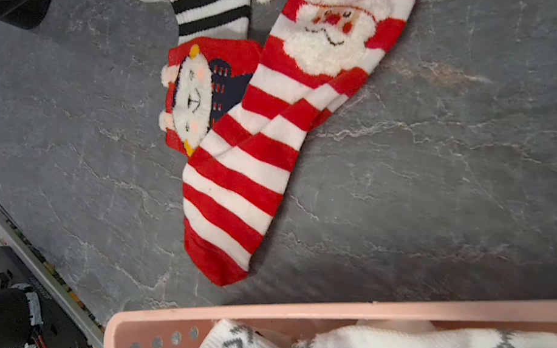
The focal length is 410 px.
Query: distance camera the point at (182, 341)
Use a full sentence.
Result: In camera coordinates, the point at (182, 341) has a depth of 277 mm.
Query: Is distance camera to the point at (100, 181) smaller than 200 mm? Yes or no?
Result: No.
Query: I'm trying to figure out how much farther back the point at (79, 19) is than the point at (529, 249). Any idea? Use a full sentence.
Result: The point at (79, 19) is farther from the camera than the point at (529, 249) by 252 mm.
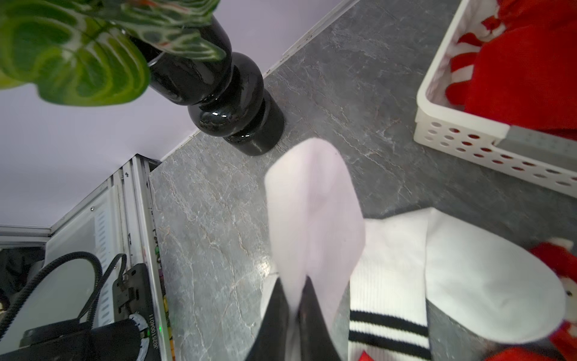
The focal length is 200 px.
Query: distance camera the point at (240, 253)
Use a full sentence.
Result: In camera coordinates, the point at (240, 253) has a depth of 284 mm.
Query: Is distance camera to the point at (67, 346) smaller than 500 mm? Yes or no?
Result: Yes.
